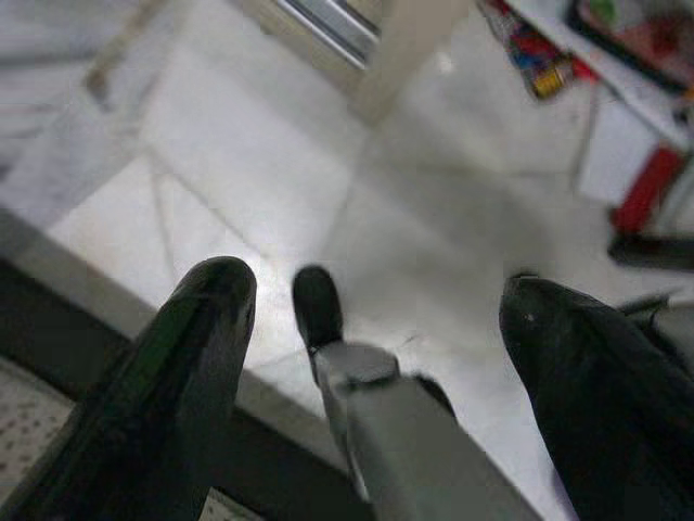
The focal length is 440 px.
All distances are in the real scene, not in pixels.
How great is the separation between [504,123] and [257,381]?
0.539 metres

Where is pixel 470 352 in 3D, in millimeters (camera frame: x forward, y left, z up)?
(703, -193, -142)

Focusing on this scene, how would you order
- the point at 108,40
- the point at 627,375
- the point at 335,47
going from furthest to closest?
1. the point at 108,40
2. the point at 335,47
3. the point at 627,375

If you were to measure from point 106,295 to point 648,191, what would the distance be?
0.822 metres

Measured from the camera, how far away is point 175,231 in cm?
63.3

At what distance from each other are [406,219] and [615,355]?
60.7 centimetres

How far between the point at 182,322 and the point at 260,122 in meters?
0.603

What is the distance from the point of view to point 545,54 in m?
0.639

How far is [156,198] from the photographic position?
626 millimetres

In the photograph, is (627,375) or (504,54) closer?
(627,375)

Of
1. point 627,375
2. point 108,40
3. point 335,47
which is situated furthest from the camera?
point 108,40

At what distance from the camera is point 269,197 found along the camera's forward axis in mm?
639

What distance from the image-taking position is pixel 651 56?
2.006 ft

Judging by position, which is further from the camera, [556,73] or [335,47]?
[556,73]

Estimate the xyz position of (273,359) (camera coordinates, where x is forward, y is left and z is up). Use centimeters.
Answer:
(66.1, 11.2, -14.5)

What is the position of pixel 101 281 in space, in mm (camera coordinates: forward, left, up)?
(630, 353, -27)

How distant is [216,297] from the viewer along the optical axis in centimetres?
8.0

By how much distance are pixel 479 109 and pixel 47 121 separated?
61.1cm

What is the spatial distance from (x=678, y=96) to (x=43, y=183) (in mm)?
909

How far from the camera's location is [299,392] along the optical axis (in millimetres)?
671

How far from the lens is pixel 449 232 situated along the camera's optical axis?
677mm

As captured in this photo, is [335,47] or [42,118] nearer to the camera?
[335,47]

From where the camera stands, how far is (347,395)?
0.980ft
